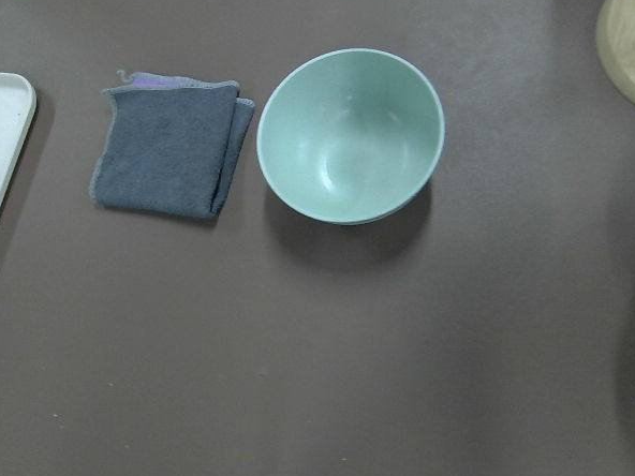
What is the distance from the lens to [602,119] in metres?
0.37

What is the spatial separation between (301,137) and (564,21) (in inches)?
9.03

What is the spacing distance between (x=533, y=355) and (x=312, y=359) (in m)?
0.15

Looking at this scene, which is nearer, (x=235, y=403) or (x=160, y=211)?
(x=235, y=403)

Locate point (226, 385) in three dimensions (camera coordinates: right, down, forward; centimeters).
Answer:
(-6.9, 11.3, 38.0)

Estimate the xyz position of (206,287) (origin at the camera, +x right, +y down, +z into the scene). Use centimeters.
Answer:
(-9.0, 4.1, 40.5)

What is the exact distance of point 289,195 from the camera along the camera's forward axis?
359 millimetres

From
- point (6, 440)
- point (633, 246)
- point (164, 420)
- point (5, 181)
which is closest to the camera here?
point (633, 246)

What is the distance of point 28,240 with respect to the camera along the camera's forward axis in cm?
45.8

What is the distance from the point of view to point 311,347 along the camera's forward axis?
372 mm

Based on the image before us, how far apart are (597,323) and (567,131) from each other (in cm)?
14.3

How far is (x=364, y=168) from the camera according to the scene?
0.39m

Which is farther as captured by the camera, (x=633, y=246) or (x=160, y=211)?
(x=160, y=211)

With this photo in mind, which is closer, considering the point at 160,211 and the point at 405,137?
the point at 405,137

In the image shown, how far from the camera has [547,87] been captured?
38.3 centimetres

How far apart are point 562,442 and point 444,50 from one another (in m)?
0.31

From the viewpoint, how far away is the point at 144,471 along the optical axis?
1.241 feet

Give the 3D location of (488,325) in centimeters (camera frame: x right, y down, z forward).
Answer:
(12.1, 6.2, 34.8)

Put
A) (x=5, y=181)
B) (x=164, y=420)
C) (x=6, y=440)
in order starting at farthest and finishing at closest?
(x=5, y=181) → (x=6, y=440) → (x=164, y=420)

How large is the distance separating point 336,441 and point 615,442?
181mm

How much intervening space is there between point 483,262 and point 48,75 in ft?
1.50

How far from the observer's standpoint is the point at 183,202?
0.42m

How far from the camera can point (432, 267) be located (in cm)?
36.7
